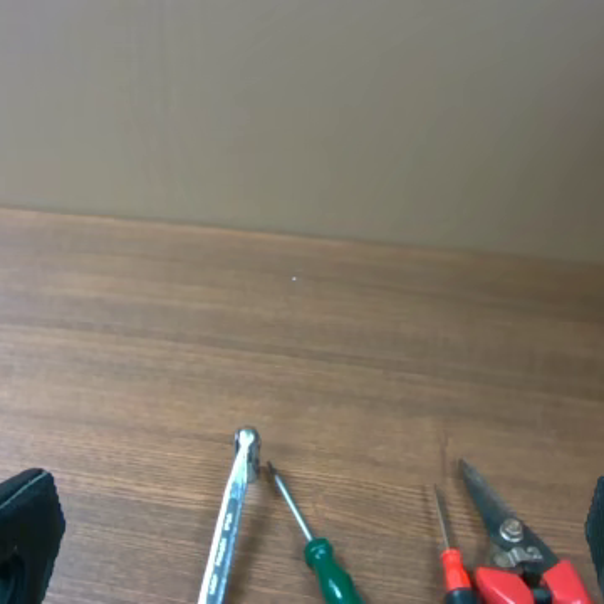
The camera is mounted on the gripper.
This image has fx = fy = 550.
For alignment with the screwdriver at column 319, row 547, how should the TCP move across and up or down in its own frame? -> left 0.1 in; down 6.1 in
By how much should the gripper move forward to bring its tips level with the screwdriver at column 319, row 547? -> approximately 4.9 in
